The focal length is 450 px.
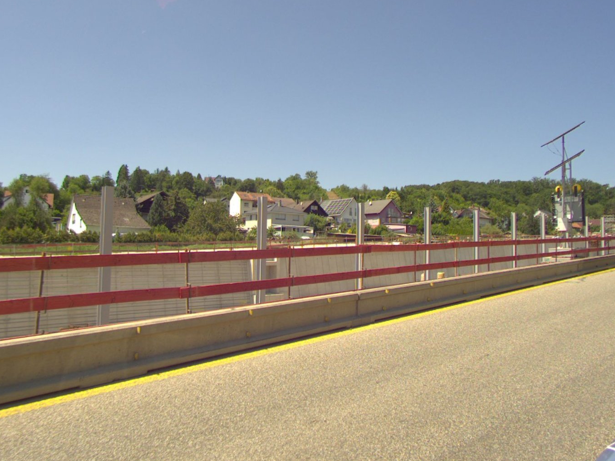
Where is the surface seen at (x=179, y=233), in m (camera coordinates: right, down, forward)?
(-22.14, 0.54, 75.71)

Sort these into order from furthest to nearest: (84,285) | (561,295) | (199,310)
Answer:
(199,310) → (84,285) → (561,295)

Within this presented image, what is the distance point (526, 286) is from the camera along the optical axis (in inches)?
486

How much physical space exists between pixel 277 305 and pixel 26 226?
39073 mm

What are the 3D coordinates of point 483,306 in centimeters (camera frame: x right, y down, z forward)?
(331, 140, 904)

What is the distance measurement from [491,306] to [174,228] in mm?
70808

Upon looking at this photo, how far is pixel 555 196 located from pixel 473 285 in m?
16.5

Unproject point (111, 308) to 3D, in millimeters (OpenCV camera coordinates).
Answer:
(-14035, 5393, 30962)

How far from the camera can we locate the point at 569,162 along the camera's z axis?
22.5 metres

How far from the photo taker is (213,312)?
36.5 meters

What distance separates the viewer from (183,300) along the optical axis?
1385 inches

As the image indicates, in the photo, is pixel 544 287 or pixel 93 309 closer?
pixel 544 287

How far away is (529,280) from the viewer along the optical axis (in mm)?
12507

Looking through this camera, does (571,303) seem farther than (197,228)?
No

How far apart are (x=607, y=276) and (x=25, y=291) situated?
30.1 metres

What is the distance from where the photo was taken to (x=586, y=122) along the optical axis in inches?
897

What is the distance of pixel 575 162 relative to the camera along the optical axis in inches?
922

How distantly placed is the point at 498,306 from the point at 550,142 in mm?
17694

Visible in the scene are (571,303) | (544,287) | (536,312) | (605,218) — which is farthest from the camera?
(605,218)

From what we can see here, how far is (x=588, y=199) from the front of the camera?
23123mm

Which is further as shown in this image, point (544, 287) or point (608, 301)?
point (544, 287)

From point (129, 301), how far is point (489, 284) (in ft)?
90.5

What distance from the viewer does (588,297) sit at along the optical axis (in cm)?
1059
